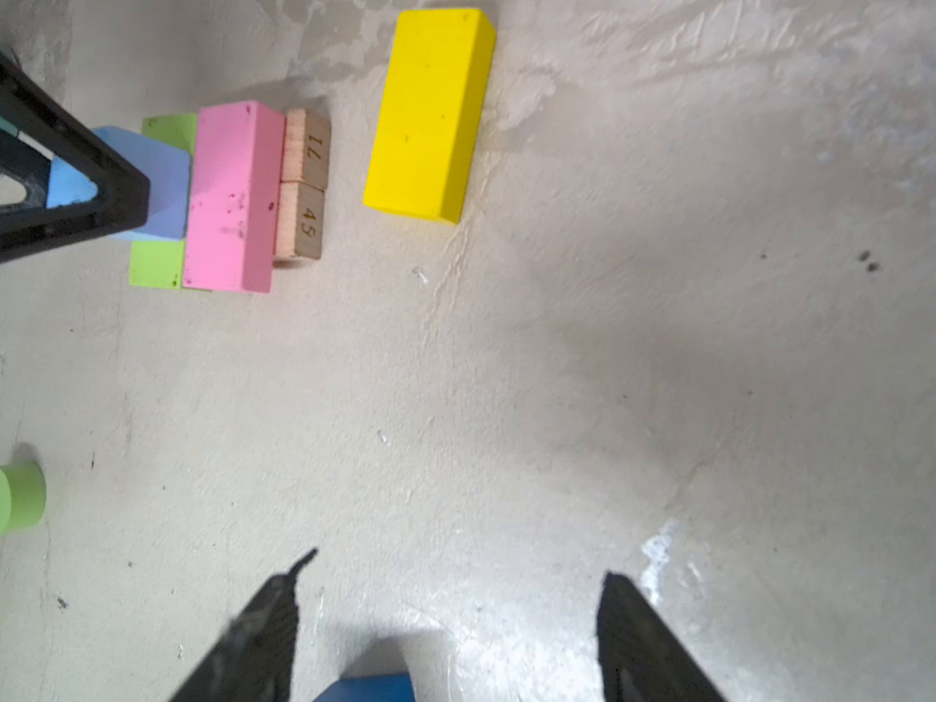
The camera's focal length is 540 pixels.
- To line the light-blue cube at (155,157) up vertically with the lime cylinder at (11,497) in the picture, must the light-blue cube at (155,157) slide to the right?
- no
- Discarding the one that sits higher in the picture, which of the light-blue cube at (155,157) or the lime cylinder at (11,497) is kept?
- the lime cylinder
- Measured horizontally, which side edge of the photo is a longer distance from the light-blue cube at (155,157): right or left?
- right
- If the picture were mirrored top-to-bottom, would the lime cylinder at (11,497) then sit nearer the bottom edge than the light-blue cube at (155,157)?
- no
